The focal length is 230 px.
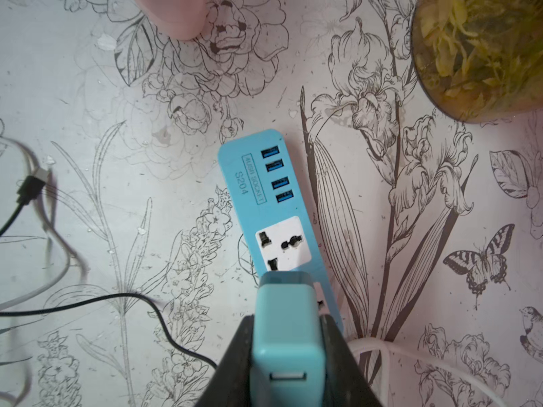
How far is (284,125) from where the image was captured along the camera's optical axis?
19.3cm

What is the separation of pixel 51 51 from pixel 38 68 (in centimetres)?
1.4

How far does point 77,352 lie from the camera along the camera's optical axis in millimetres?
178

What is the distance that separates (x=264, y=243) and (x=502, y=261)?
0.267 metres

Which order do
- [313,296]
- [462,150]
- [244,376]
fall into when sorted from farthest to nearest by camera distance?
1. [462,150]
2. [313,296]
3. [244,376]

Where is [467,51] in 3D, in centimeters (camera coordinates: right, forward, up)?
(15.7, 17.0, 11.3)

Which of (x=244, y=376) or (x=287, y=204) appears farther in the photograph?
(x=287, y=204)

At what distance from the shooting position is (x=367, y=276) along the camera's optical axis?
20.9 centimetres

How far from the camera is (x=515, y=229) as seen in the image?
234 mm

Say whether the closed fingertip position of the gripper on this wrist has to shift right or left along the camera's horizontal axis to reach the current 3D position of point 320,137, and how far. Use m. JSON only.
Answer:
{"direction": "right", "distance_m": 0.037}

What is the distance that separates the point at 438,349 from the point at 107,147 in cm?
34.3

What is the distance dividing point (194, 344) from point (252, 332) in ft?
0.435

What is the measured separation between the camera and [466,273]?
0.742ft

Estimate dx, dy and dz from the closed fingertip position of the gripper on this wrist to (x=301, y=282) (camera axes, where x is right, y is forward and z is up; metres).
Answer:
(0.007, 0.008, 0.016)

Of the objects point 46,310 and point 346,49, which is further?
point 346,49

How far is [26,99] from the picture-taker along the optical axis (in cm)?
16.7

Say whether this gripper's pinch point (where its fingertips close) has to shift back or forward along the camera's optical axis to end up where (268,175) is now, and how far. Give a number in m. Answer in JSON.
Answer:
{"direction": "forward", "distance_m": 0.066}

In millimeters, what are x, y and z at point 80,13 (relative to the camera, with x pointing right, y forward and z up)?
(-135, 170, 126)

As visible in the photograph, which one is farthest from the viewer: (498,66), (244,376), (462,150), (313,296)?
(462,150)

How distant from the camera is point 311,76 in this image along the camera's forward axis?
0.639 ft

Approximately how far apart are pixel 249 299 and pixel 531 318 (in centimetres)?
32.0

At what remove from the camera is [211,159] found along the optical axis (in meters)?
0.186

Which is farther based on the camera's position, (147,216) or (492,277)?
(492,277)

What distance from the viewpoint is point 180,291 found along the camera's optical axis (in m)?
0.186

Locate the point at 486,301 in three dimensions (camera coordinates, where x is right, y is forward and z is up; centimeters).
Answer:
(23.0, 23.1, -9.8)

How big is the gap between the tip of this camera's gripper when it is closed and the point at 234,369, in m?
0.032
